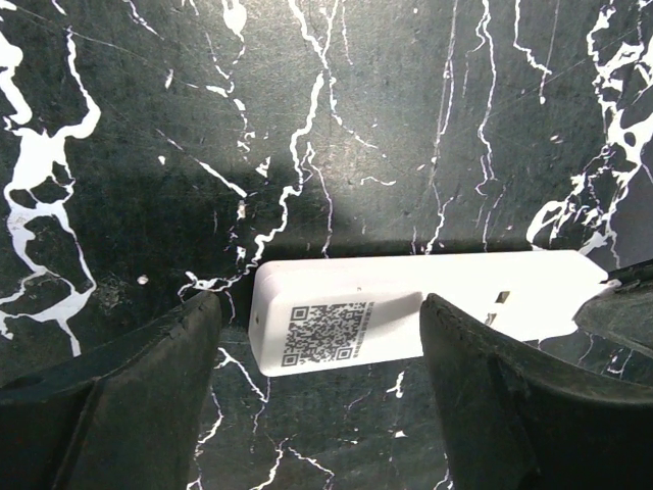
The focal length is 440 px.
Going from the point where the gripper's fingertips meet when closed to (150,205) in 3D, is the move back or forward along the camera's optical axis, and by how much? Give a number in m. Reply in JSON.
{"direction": "back", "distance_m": 0.020}

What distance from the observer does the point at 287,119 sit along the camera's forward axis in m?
0.132

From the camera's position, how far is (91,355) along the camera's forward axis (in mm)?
90

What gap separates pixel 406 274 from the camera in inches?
6.11

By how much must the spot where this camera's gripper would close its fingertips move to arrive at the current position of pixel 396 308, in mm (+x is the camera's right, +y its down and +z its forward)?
(27, 3, 4)

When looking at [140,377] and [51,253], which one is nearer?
[140,377]

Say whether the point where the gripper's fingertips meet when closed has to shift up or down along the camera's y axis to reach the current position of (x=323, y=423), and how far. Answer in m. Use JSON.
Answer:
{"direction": "down", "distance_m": 0.061}

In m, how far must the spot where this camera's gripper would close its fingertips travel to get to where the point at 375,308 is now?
0.020

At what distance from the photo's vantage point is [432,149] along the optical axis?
0.506ft

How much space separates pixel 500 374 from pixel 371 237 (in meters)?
0.085

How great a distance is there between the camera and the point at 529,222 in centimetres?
18.6

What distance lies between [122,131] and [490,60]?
117 mm

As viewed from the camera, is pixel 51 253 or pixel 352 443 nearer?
pixel 51 253

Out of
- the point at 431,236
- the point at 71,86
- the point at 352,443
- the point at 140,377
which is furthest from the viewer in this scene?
the point at 352,443

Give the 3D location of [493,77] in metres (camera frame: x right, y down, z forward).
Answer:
(0.057, -0.057, 0.150)

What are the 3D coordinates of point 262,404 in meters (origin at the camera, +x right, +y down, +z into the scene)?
(-0.026, 0.065, 0.179)

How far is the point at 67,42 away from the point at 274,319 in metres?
0.092

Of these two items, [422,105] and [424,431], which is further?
[424,431]

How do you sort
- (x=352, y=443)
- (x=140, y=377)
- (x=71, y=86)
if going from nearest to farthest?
(x=140, y=377) → (x=71, y=86) → (x=352, y=443)

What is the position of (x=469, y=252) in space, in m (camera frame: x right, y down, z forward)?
(0.059, 0.003, 0.182)

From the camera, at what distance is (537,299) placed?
6.89 inches

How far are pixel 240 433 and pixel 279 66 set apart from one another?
14.3cm

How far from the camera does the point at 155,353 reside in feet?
0.312

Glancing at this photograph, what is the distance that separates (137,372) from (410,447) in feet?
0.604

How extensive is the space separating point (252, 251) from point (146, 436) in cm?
6.9

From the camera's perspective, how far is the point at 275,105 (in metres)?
0.129

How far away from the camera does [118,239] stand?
0.426 feet
